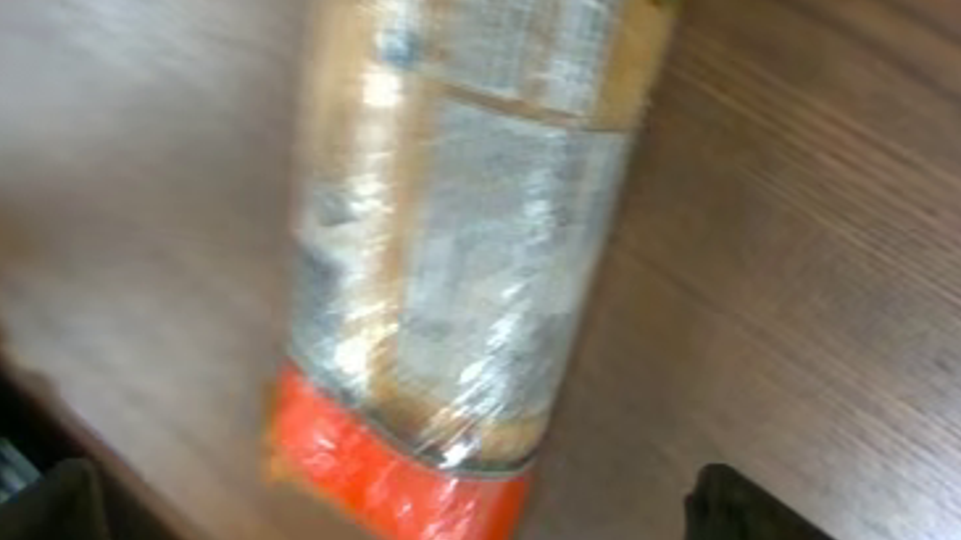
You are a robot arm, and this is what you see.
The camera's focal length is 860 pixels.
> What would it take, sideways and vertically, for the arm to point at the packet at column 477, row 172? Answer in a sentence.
Before approaching the packet at column 477, row 172, the arm must first move 0.7 inches right and 0.1 inches up.
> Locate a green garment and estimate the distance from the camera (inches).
This photo doesn't show any green garment.
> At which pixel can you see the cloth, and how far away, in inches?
I can't see the cloth here.
